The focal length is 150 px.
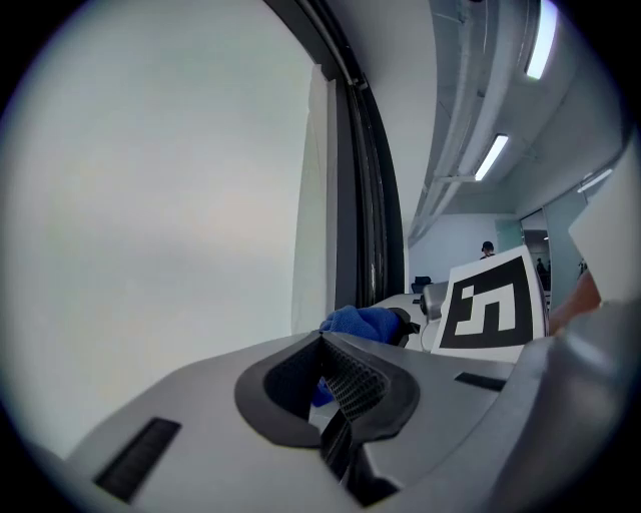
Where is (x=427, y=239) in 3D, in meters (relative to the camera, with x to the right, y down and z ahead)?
(2.410, -0.404, 3.056)

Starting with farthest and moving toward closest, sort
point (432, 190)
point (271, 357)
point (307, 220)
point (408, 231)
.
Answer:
point (408, 231) > point (432, 190) > point (307, 220) > point (271, 357)

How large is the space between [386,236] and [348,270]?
81 mm

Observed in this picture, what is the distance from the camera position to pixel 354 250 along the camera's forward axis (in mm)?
233

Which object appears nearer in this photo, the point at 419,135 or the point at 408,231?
the point at 419,135

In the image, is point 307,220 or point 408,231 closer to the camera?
point 307,220

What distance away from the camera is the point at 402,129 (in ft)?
1.69

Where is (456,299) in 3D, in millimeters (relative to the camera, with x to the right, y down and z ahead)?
(87, 27, 78)

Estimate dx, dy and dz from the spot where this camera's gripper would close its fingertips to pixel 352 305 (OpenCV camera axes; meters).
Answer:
(0.039, 0.021, 0.118)

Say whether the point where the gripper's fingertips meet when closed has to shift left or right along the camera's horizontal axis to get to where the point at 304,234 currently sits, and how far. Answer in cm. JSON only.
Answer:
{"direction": "left", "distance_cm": 3.1}

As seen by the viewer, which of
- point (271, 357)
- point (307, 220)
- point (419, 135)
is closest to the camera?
point (271, 357)

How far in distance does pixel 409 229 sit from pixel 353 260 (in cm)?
225.6

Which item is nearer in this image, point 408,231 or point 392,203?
point 392,203

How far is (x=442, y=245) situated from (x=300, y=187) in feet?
12.65

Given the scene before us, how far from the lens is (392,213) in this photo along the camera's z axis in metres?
0.24

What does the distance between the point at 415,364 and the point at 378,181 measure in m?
0.26

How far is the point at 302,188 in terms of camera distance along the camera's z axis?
0.658 ft

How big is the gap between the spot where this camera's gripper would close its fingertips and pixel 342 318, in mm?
44

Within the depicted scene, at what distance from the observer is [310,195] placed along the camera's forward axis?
0.717ft

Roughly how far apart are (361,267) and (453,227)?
4.00 meters

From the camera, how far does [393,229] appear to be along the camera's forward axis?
0.796ft

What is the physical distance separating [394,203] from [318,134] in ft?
0.63

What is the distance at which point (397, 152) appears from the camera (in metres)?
0.67

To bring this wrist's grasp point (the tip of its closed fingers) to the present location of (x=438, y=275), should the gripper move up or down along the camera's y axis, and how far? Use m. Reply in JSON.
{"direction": "down", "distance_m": 0.333}

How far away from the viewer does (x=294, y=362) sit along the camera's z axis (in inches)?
2.85

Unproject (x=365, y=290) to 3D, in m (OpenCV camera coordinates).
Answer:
(0.065, 0.050, 0.223)

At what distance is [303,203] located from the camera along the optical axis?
0.667 feet
